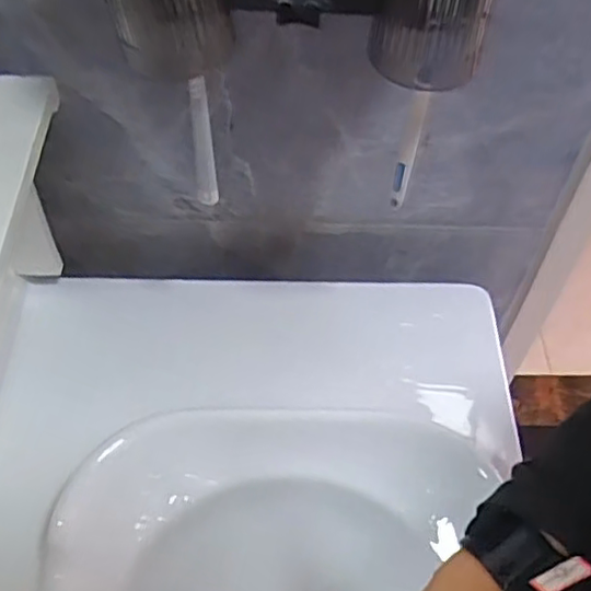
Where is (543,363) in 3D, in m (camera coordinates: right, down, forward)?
(0.539, 0.150, 1.501)

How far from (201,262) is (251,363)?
0.14 m

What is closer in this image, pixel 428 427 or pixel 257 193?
pixel 428 427

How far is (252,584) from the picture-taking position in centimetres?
57.1

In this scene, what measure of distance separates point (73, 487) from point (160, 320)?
19.1 centimetres

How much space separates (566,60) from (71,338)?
48.7 centimetres

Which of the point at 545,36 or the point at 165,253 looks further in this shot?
the point at 165,253

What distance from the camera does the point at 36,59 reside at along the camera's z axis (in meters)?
0.57

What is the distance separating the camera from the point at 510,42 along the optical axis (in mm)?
546

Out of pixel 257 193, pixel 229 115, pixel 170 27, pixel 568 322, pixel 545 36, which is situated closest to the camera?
pixel 170 27

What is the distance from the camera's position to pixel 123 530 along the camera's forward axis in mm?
547

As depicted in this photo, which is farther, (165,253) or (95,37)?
(165,253)

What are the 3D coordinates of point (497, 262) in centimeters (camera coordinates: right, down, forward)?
(22.3, -3.6, 77.0)

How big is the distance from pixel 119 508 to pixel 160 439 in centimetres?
6.3

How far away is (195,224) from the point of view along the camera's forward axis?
0.71 m

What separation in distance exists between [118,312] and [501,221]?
1.287 feet

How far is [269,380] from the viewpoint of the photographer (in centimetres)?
66.8

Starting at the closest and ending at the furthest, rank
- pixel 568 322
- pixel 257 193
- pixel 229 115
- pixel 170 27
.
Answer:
1. pixel 170 27
2. pixel 229 115
3. pixel 257 193
4. pixel 568 322

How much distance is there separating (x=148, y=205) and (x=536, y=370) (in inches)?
42.60

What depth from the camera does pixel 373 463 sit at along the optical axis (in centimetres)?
56.6

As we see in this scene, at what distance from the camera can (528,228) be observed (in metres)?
0.72

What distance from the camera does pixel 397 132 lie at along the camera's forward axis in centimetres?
62.4

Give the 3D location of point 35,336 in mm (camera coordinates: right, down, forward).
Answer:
(-236, 38, 641)
